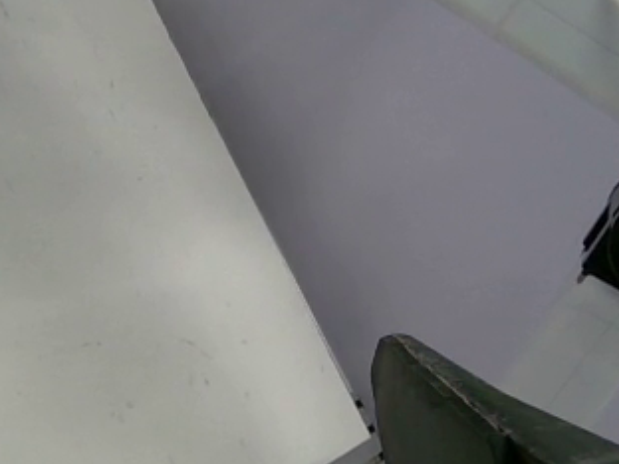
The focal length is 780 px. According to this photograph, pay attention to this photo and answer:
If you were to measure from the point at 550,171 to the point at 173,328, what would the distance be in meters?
0.41

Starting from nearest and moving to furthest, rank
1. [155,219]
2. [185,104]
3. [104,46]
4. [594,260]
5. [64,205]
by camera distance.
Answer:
[594,260] < [64,205] < [155,219] < [104,46] < [185,104]

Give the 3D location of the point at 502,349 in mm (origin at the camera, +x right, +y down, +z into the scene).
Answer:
(194, 121, 829)

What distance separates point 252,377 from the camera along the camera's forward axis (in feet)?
2.23

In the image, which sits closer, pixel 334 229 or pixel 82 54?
pixel 82 54

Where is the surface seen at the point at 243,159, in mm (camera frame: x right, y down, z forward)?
(-82, -87, 944)

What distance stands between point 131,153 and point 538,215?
1.331ft

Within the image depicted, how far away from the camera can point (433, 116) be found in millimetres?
855

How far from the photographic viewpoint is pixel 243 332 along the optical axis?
705 millimetres

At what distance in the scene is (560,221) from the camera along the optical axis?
80.8cm

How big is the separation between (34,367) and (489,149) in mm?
531

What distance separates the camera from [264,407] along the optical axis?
0.67 meters

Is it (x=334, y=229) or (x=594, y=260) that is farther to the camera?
(x=334, y=229)

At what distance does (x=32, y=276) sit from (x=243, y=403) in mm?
221

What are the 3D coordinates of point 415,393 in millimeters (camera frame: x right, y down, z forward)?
(16, 26, 126)

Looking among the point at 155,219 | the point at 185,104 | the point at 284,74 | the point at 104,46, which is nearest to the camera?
the point at 155,219

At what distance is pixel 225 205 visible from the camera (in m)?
0.80

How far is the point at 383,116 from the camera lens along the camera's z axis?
2.876 ft

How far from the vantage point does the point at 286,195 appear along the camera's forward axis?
3.021 ft

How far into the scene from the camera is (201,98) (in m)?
0.88

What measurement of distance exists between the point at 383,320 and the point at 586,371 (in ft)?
1.32

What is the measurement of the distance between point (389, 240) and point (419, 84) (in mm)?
169

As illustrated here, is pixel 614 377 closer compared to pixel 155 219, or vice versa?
pixel 614 377
